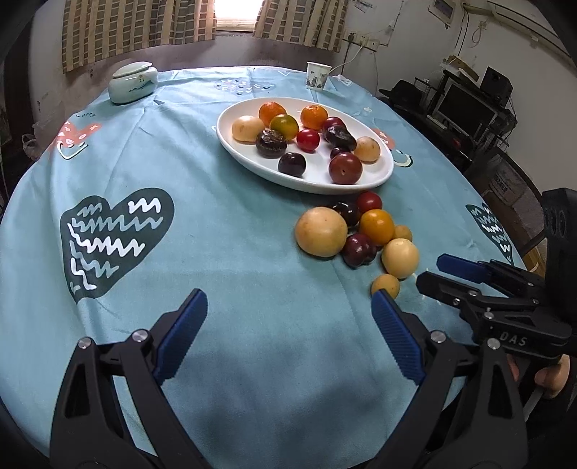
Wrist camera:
Q1. Grasp planning: width of the tan fruit @ x=321, y=230 (inches)?
A1. 1.7 inches

Q2. From the camera, how far is the monitor @ x=459, y=116 (inches)?
A2. 40.0 inches

Q3. what's the real distance the tan fruit @ x=321, y=230 to the paper cup @ x=317, y=72
Answer in inches.
A3. 21.5 inches

